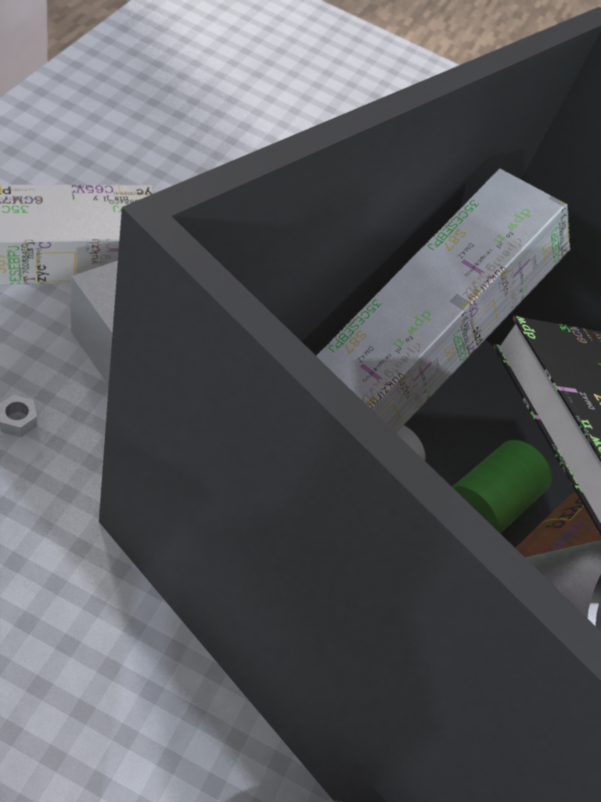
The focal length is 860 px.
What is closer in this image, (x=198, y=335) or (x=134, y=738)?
(x=198, y=335)

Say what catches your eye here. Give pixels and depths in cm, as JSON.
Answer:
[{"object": "nut", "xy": [19, 424], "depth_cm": 46.6}, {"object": "cylinder", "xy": [505, 483], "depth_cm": 47.9}]

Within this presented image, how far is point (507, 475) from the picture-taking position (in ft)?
1.581

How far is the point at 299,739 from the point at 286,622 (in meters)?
0.084

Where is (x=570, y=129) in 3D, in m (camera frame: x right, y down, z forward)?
(0.148, -0.149, 0.473)

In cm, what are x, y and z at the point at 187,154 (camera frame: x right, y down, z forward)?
(-8.4, -18.3, 64.2)

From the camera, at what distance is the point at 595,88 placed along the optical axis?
1.483 ft

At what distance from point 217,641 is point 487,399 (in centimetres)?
25.0

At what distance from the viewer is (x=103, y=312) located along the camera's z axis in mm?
475

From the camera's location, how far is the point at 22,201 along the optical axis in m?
0.525

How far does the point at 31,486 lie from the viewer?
458mm

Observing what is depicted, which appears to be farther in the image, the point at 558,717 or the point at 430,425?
the point at 430,425

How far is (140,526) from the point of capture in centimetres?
41.2

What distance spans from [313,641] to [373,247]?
0.195 meters

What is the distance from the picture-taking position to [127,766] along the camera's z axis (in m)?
0.389

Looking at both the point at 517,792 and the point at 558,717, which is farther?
the point at 517,792

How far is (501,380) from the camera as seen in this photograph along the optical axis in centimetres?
57.5

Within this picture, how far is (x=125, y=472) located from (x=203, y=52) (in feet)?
1.518
